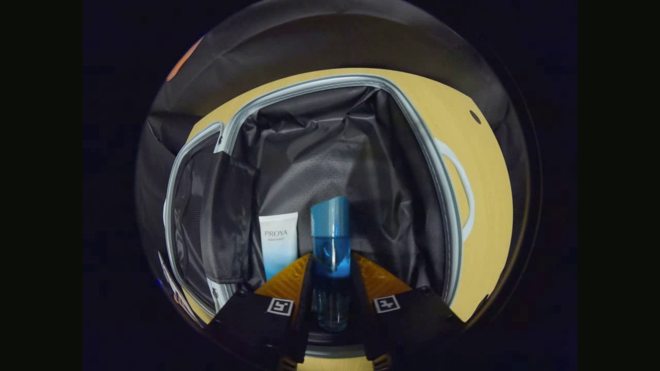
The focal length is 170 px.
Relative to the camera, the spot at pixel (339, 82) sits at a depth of 7.6 in.
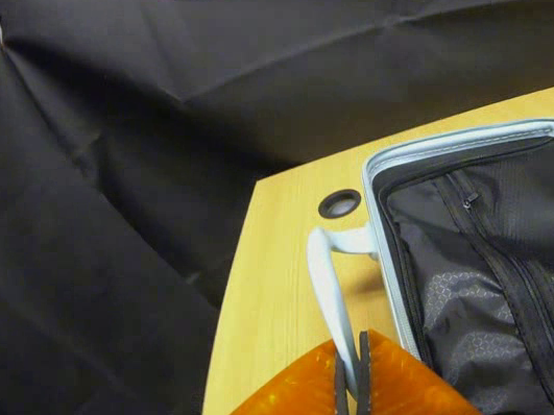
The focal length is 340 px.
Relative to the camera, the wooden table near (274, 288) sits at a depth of 12.4 in.
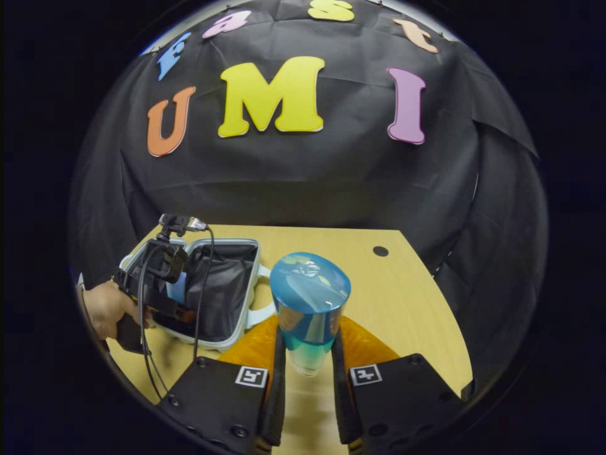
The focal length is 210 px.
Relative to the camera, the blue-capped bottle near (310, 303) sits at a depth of 3.2 in.
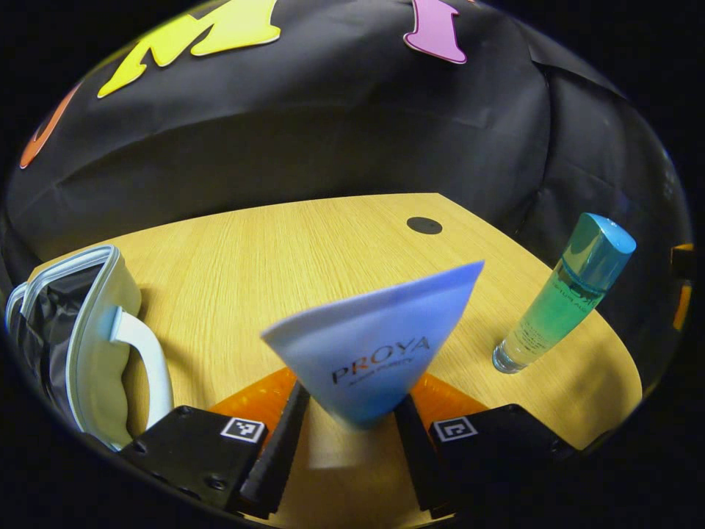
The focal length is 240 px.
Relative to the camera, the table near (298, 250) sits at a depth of 10.3 in.
